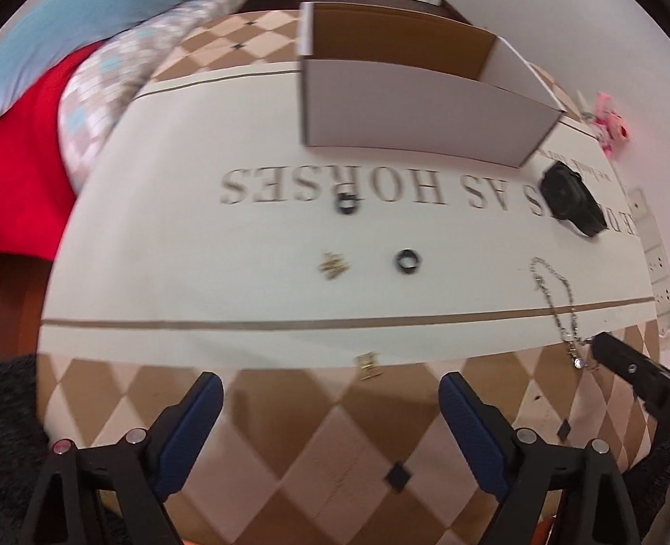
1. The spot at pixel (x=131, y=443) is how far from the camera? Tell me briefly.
Maybe 0.058 m.
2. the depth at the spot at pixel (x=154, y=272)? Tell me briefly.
Estimated at 0.152 m.
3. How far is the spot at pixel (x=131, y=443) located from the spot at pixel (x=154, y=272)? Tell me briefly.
Straight line: 0.117 m.
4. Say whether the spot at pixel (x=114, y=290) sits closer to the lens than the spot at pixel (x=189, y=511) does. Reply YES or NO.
NO
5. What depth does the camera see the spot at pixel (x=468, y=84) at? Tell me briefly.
About 0.134 m from the camera.
